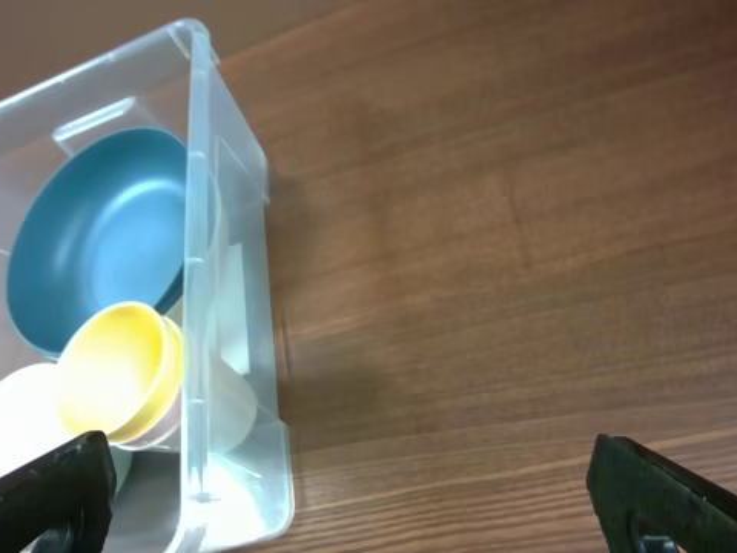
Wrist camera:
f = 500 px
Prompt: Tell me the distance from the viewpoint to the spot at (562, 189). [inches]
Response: Depth: 14.6 in.

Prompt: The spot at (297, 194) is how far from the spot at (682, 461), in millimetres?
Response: Roughly 345 mm.

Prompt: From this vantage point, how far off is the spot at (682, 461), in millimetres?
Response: 276 mm from the camera.

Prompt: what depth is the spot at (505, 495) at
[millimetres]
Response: Approximately 295 mm.

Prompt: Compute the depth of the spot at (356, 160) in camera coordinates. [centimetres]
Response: The spot at (356, 160) sits about 44.7 cm away.

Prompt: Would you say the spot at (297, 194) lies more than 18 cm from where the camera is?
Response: Yep.

